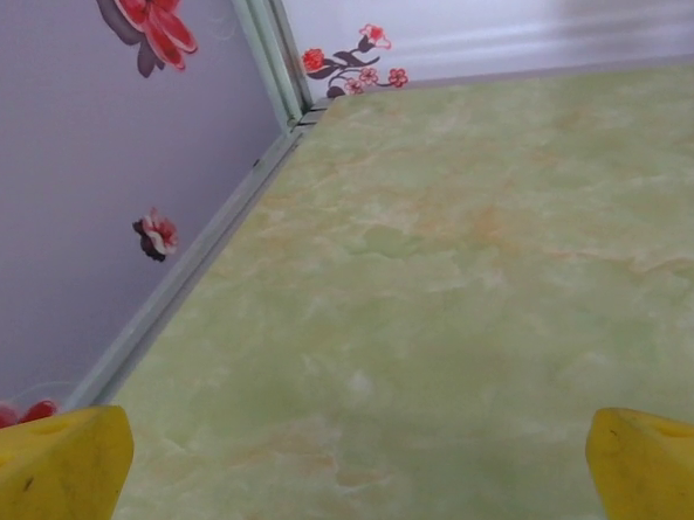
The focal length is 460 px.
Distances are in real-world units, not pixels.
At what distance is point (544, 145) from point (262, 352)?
0.758ft

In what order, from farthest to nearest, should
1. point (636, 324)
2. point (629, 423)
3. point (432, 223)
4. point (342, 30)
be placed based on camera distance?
point (342, 30) → point (432, 223) → point (636, 324) → point (629, 423)

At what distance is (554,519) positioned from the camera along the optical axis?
154mm

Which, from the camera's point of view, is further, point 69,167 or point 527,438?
point 69,167

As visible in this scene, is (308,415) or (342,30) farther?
(342,30)

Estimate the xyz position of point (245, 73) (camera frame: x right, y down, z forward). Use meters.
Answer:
(-0.102, -0.189, 0.462)

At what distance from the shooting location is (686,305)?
0.198 meters

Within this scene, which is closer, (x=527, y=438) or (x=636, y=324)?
(x=527, y=438)

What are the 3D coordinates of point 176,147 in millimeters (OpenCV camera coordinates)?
(-145, -95, 389)

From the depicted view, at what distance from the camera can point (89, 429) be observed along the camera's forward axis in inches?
3.22

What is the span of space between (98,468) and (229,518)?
0.385 feet

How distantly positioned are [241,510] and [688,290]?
0.216 metres

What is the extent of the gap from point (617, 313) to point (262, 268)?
19.7cm

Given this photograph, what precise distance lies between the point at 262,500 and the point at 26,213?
9.11 inches

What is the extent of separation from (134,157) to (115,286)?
100mm

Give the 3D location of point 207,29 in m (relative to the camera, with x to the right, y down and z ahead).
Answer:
(-0.125, -0.207, 0.410)

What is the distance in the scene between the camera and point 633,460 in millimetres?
80

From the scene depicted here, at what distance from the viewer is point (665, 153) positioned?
0.898ft

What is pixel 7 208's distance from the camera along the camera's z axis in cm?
27.6

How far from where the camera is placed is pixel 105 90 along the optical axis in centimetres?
32.8

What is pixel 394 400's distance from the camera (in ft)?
0.663

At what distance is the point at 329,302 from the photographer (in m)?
0.256

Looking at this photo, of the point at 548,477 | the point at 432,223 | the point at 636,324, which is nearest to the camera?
the point at 548,477
